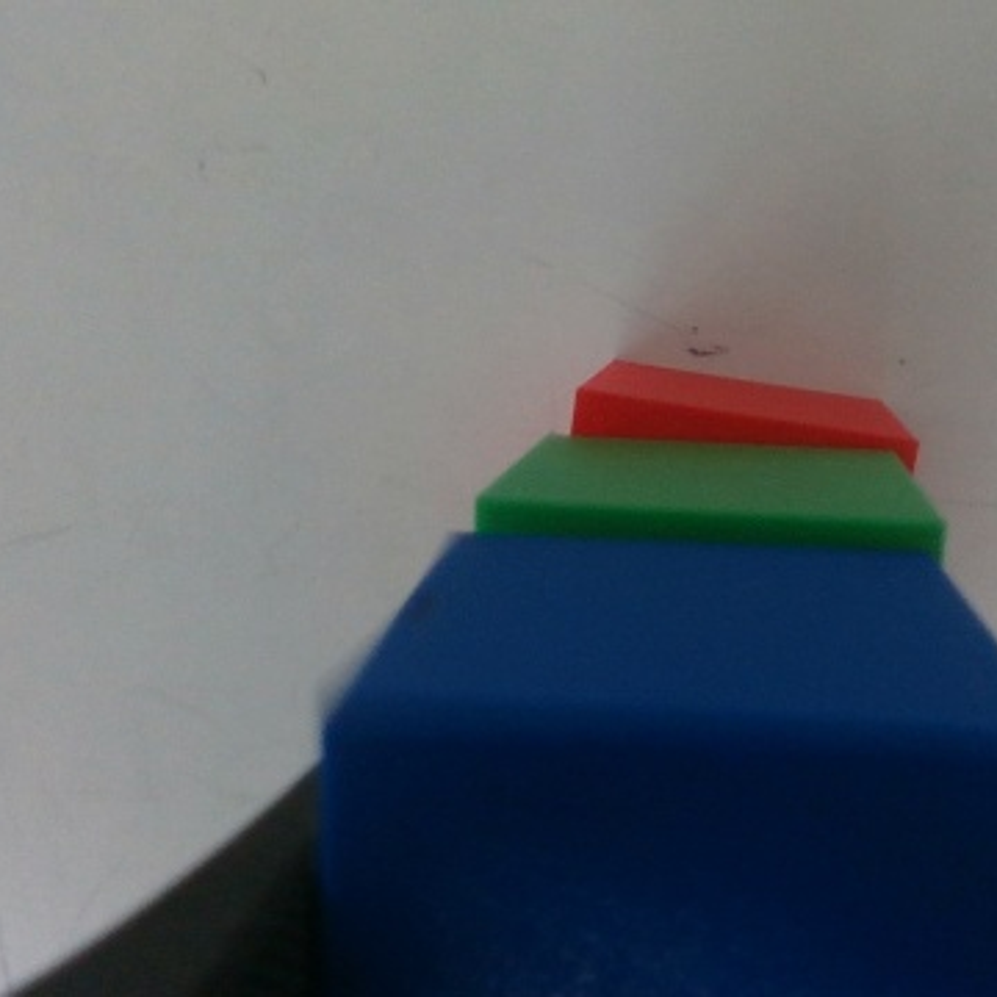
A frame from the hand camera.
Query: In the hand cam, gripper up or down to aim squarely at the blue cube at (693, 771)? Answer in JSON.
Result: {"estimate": "up"}
